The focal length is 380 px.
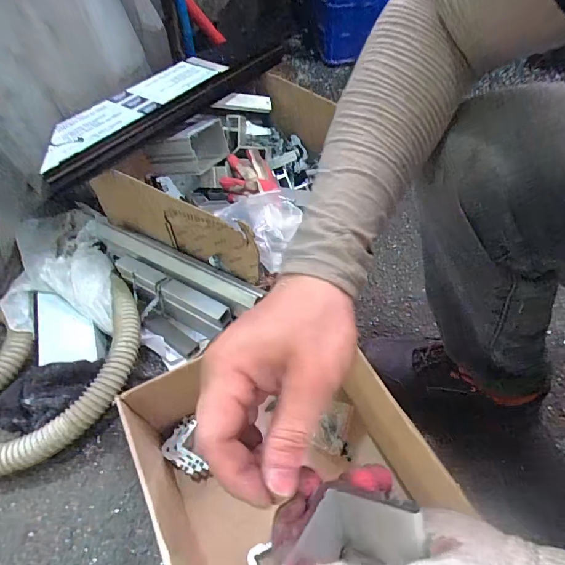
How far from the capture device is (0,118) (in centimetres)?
60.0

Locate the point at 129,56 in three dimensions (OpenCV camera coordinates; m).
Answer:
(-0.326, -0.481, 0.818)

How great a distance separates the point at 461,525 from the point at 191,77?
2.755 feet

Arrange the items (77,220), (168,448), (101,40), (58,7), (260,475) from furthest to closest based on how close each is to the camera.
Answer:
1. (77,220)
2. (101,40)
3. (58,7)
4. (168,448)
5. (260,475)

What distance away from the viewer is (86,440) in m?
0.63

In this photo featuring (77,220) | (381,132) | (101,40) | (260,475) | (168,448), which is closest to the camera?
(260,475)

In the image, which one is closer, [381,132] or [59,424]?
[381,132]

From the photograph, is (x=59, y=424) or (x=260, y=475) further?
(x=59, y=424)

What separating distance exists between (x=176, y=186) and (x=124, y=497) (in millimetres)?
593

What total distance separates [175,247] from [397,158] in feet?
1.86

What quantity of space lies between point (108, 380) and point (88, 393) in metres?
0.03

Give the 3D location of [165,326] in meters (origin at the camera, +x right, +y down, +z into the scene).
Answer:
(-0.222, 0.083, 0.725)

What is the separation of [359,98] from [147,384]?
0.39 meters

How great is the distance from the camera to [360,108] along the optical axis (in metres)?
0.26

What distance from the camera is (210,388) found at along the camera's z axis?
194mm

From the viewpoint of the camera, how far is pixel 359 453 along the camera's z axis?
60.1 cm

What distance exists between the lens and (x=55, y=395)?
24.56 inches

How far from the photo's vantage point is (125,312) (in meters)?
0.70

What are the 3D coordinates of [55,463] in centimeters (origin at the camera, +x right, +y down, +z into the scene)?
(-36.1, 28.8, 61.1)

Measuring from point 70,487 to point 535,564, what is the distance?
2.030ft

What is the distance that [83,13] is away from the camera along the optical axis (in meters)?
0.72

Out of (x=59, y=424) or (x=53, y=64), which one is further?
(x=53, y=64)

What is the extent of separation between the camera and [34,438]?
0.57 meters
